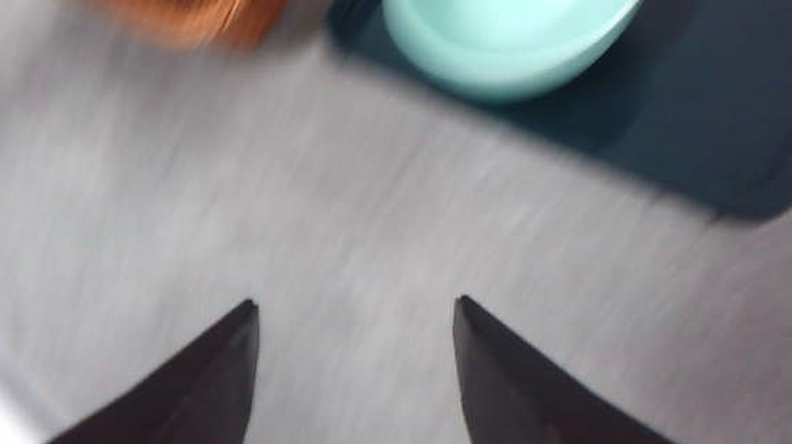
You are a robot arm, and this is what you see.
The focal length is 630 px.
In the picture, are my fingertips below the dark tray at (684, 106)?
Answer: yes
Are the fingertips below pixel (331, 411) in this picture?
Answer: no
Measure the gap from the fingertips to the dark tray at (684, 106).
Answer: 0.246 meters
